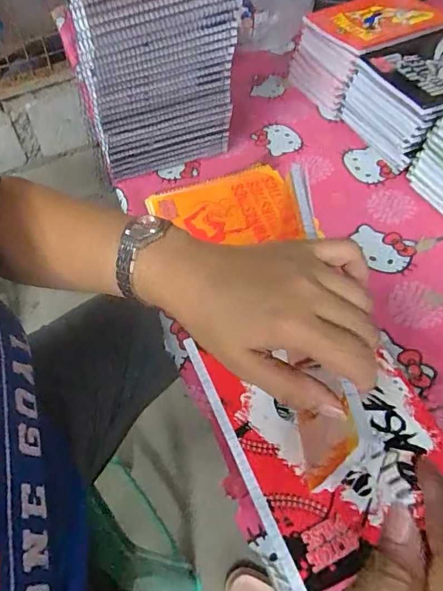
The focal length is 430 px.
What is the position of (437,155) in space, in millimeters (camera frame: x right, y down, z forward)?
(283, -192, 603)

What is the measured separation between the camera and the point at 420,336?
1.791 ft

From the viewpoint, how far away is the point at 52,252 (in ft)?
1.017

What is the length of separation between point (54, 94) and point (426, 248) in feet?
3.366

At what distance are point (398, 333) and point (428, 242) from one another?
0.494 feet

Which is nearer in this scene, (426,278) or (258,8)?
(426,278)

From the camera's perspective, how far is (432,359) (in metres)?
0.534

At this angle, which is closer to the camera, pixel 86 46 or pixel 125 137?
pixel 86 46

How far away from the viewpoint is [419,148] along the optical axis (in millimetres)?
629

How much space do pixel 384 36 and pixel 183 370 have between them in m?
0.609

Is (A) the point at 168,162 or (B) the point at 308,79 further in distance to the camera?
(B) the point at 308,79

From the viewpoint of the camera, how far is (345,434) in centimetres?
37.4

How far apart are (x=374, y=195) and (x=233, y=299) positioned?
0.491 m

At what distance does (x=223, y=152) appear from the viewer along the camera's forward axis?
0.693 meters

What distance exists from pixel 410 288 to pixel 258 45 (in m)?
0.598

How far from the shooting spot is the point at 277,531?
34.3 centimetres

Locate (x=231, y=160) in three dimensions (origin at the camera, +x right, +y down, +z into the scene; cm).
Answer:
(1.3, -22.5, 68.9)

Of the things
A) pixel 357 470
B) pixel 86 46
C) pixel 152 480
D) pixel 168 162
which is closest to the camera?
pixel 357 470

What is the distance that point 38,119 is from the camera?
1130 mm

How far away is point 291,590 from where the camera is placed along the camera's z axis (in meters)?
0.417

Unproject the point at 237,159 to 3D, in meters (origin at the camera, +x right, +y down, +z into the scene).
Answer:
(0.024, -0.227, 0.696)

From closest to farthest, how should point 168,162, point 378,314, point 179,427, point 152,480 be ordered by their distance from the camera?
point 378,314
point 168,162
point 152,480
point 179,427

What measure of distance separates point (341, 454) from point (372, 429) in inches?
1.32
